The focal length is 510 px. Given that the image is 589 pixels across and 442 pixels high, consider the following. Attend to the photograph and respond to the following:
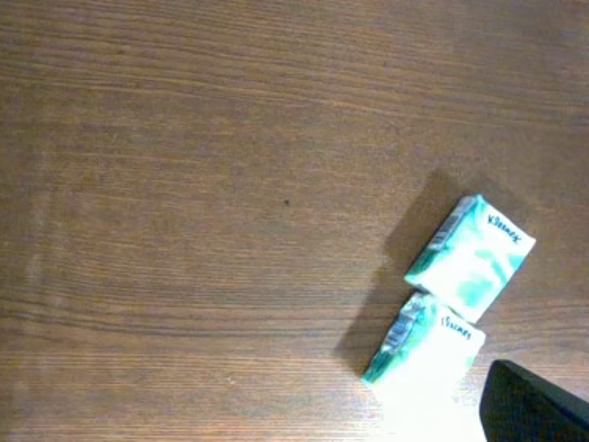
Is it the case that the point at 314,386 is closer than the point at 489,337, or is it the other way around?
the point at 314,386

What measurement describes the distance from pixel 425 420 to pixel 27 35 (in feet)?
1.269

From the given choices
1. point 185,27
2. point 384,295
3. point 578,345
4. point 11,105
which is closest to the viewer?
point 11,105

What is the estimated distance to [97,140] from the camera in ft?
1.068

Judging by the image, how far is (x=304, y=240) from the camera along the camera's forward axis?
0.362 meters

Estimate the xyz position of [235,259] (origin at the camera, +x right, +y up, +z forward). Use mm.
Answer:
(-41, -26, 349)

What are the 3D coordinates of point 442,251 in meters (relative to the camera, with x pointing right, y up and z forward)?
(0.100, -0.021, 0.364)

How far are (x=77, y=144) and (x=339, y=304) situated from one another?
211 millimetres

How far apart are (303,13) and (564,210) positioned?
9.88 inches

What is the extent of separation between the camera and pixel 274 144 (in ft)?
1.172

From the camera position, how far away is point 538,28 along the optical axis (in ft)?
1.353

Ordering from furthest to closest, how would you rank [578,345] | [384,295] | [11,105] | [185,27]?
[578,345] > [384,295] > [185,27] > [11,105]

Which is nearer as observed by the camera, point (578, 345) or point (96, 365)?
point (96, 365)

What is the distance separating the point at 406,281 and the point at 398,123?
11.5 cm

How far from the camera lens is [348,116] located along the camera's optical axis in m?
0.372

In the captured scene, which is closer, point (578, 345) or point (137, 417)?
point (137, 417)

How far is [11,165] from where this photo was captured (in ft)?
1.020

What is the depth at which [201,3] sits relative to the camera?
1.130 feet

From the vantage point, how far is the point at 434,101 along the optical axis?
38.9cm

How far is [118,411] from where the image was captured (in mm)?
328

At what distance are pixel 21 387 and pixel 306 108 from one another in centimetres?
26.8

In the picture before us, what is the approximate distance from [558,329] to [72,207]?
37.0 cm

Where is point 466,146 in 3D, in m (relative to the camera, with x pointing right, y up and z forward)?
(0.127, 0.056, 0.395)
